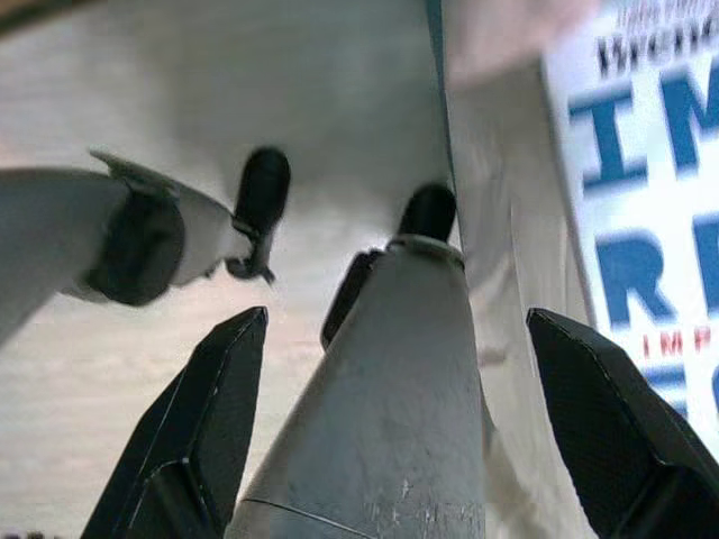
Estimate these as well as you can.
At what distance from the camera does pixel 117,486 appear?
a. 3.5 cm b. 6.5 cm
b
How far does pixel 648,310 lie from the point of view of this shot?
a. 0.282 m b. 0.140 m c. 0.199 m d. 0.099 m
b
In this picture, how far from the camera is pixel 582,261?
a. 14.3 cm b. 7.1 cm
a
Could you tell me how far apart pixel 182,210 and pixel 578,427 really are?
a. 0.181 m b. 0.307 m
b
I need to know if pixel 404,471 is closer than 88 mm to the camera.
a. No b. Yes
a
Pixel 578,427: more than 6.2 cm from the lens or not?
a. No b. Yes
b
